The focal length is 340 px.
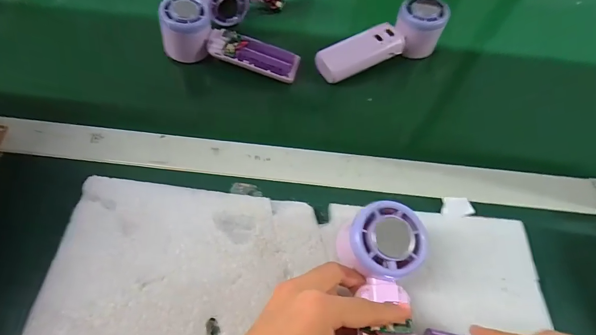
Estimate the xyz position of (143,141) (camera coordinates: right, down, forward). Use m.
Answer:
(-0.161, -0.028, 0.349)

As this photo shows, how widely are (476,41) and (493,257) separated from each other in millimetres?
547

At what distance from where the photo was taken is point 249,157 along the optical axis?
35.0 cm

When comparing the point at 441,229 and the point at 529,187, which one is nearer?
the point at 441,229

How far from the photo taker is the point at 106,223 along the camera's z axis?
288mm

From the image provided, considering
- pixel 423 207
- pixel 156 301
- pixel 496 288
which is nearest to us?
pixel 156 301

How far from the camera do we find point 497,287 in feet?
0.986

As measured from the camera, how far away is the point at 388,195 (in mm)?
347

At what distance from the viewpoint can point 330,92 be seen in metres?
0.475

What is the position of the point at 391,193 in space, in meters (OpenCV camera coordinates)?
(0.092, 0.026, 0.347)

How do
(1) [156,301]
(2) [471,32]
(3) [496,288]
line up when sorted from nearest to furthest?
(1) [156,301], (3) [496,288], (2) [471,32]

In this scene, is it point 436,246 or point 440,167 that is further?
point 440,167

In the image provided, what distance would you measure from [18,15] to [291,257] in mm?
540

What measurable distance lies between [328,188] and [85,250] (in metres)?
0.225

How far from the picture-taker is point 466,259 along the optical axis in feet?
1.028

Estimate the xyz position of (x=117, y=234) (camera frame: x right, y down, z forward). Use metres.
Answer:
(-0.155, 0.057, 0.284)

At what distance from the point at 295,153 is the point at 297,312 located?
183 millimetres

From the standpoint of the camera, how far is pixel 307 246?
298 mm

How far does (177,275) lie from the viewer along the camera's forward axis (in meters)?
0.274

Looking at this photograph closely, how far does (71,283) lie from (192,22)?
290mm

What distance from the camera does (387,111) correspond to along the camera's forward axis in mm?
518

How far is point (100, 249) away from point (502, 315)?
33.3 cm
